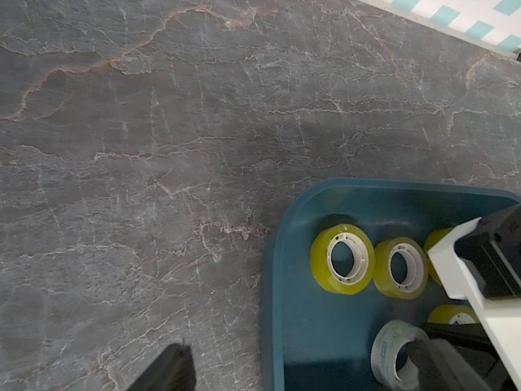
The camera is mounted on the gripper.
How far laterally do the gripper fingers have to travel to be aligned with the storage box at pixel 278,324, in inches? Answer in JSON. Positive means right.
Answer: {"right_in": -0.5}
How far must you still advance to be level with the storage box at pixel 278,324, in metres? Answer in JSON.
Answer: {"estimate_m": 0.063}
